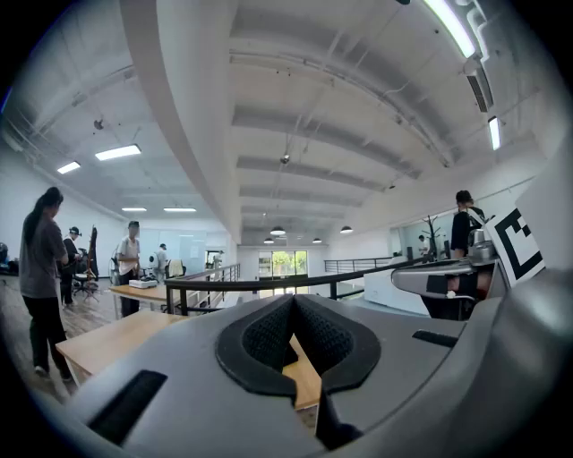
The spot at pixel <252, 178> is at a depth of 4.380 m.
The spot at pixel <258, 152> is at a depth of 3.300 m.
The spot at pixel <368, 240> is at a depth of 6.074 m.
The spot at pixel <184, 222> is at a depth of 4.930 m.
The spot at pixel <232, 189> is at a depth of 3.606 m.
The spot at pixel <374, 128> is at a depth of 2.351 m.
